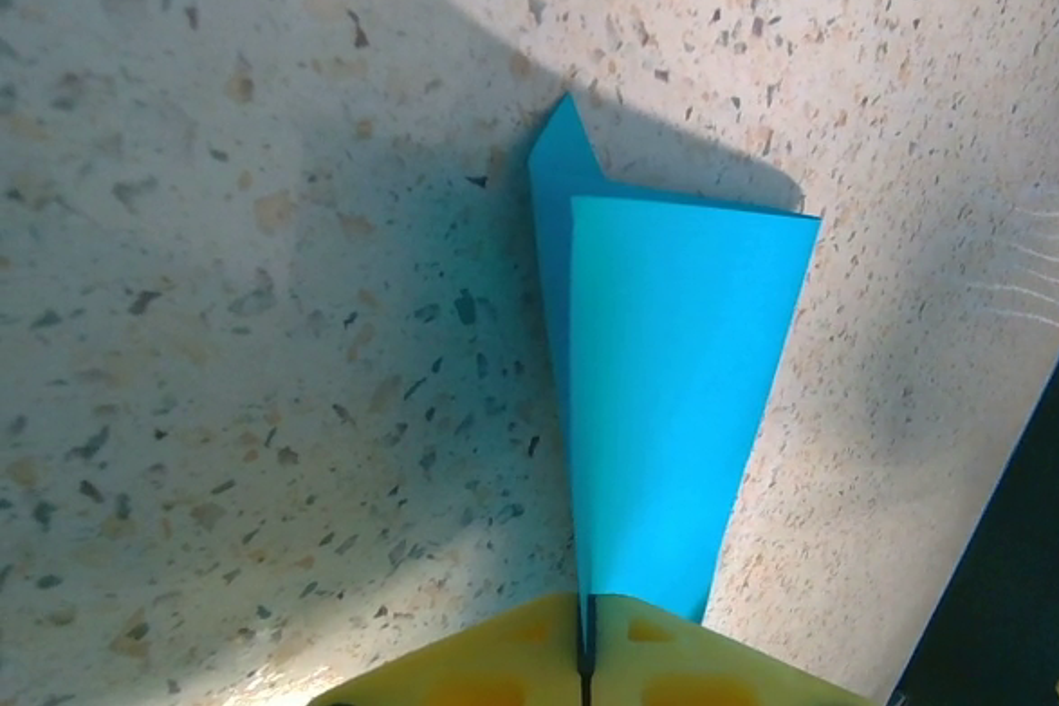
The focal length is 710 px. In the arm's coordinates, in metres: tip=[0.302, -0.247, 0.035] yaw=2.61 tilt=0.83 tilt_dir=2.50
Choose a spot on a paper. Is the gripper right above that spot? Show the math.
Paper: pixel (668, 392)
Spot straight below the gripper: (467, 537)
Offset right in the image: about 0.038 m
Offset up in the image: about 0.012 m
Image right, in the arm's axes = (cos(yaw), sin(yaw)) = (cos(2.61), sin(2.61)) = (-0.862, 0.507)
Image up, in the arm's axes = (-sin(yaw), cos(yaw)) = (-0.507, -0.862)
Move = offset right * image right + offset up * image up = 0.038 * (-0.862, 0.507) + 0.012 * (-0.507, -0.862) = (-0.039, 0.009) m
New position = tip + move = (0.302, -0.247) + (-0.039, 0.009) = (0.263, -0.238) m
Distance to move = sqrt((-0.039)^2 + 0.009^2) = 0.040 m
Lined up (within 0.02 m)? 0.040 >= 0.02, so no
